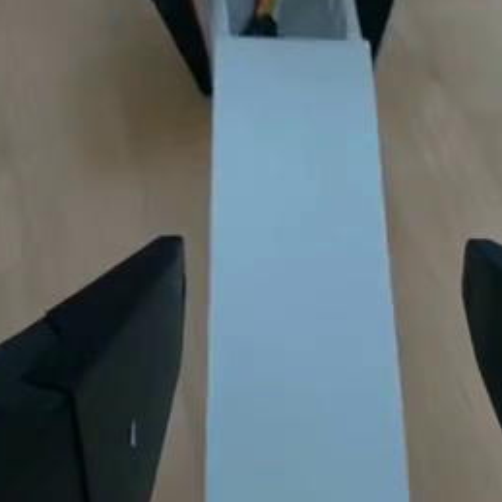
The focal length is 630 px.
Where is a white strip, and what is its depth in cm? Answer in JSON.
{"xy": [303, 402], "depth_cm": 16.5}
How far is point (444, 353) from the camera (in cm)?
21.6
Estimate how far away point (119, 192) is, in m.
0.239
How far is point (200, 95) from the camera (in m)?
0.262
